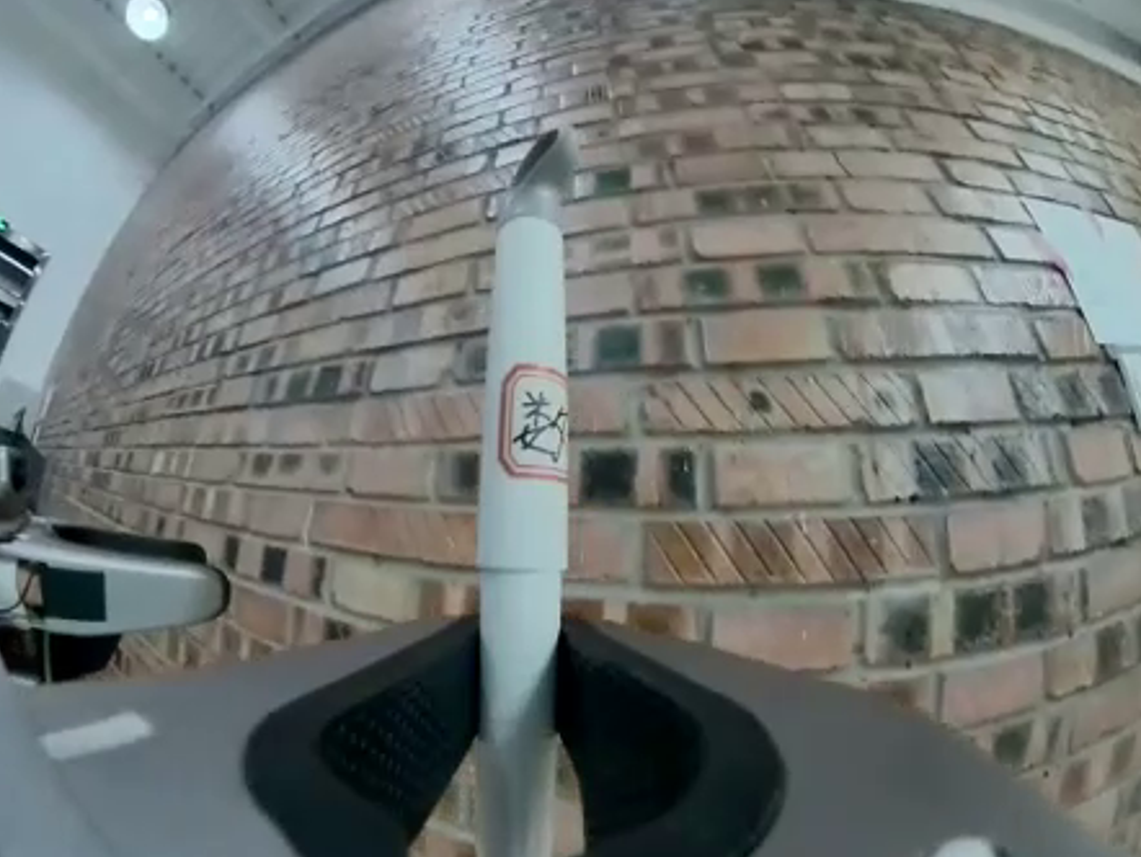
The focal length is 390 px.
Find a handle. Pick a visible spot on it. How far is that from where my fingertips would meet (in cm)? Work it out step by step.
Where the fingertips would meet: pixel (498, 610), depth ≈ 10.7 cm
Handle: pixel (525, 545), depth ≈ 9.7 cm
Ahead = object depth − fingertip depth = 9.7 − 10.7 = -1.0 cm
Right of the fingertips ≈ 0.8 cm
Down from the fingertips ≈ -2.3 cm
Distance = √(ahead² + right² + down²) = √((-1.0)² + 0.8² + (-2.3)²) = 2.6 cm
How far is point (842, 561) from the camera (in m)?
0.235
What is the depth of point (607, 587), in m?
0.291
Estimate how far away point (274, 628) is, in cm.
38.8
